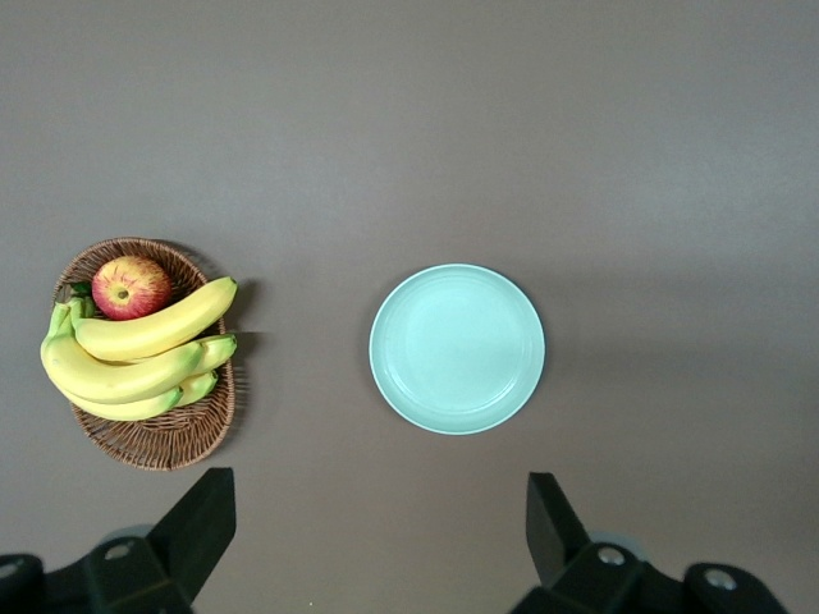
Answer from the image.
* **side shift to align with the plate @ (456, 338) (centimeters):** right 5.9
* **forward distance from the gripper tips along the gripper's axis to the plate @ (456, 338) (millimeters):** 419
